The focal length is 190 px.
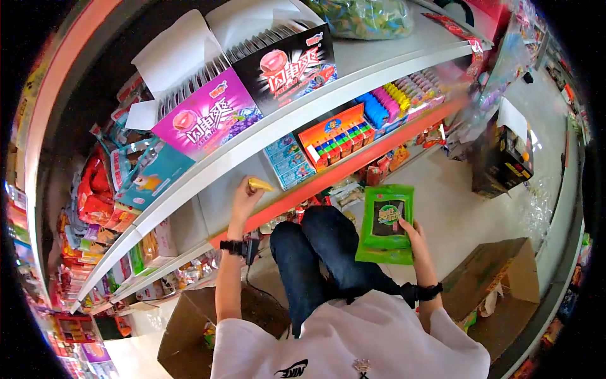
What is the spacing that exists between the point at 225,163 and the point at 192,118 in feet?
0.341

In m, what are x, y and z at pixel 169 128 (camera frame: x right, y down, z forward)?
(-0.184, -0.084, 0.212)

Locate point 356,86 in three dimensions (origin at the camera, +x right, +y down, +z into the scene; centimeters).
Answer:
(9.2, -17.6, 28.8)

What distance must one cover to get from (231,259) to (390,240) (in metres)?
0.374

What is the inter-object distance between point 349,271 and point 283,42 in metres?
0.547

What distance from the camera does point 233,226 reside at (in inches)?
17.46

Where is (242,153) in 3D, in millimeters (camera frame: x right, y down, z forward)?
(-98, -60, 307)

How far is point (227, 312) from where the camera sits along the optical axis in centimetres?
35.3

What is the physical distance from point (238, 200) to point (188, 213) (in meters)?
0.304

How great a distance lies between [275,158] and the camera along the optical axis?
59.0 cm

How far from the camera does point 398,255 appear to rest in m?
0.405

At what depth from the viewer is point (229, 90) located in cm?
21.5

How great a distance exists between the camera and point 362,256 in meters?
0.437

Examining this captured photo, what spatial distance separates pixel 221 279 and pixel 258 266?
0.596 metres

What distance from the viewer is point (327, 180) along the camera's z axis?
1.946 ft

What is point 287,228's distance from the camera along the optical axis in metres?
0.604

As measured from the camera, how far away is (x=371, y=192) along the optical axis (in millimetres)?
482

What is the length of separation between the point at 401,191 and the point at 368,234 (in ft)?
0.479
